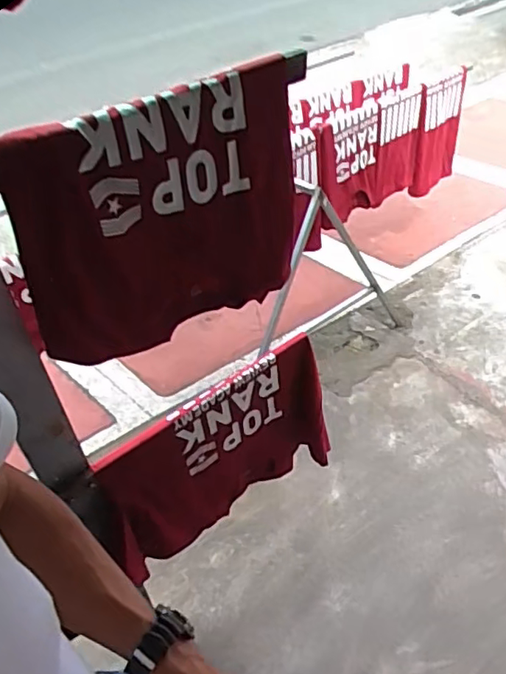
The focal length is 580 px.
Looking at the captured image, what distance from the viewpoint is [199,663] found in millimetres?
507

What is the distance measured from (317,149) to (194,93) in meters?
1.498

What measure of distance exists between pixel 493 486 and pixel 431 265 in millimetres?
1197

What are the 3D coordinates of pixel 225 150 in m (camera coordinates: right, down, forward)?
(-0.035, -0.242, 0.771)

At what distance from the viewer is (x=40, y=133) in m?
0.615

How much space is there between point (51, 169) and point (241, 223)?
0.927ft

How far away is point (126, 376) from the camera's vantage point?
2.158 metres

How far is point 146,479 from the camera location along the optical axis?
102.7 centimetres

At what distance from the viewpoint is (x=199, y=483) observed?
114.2 cm

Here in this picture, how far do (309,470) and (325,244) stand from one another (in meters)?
1.171

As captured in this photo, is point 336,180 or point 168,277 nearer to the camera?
point 168,277

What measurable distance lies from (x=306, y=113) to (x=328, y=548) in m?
1.683

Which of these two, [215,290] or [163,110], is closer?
[163,110]

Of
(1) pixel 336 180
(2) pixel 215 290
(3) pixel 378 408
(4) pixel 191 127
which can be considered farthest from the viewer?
(1) pixel 336 180

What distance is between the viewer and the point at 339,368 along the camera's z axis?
2.208 m

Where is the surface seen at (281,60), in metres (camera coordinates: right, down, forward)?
(0.039, -0.369, 0.793)

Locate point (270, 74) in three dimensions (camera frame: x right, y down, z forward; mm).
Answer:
(23, -344, 778)

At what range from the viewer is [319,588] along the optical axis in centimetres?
151.4

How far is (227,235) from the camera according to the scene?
819 mm

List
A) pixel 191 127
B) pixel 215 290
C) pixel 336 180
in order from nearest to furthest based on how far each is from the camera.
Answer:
pixel 191 127 → pixel 215 290 → pixel 336 180

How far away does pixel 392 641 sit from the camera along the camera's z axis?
1.393 meters

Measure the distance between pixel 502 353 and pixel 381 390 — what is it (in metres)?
0.534

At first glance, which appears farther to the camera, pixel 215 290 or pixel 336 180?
pixel 336 180
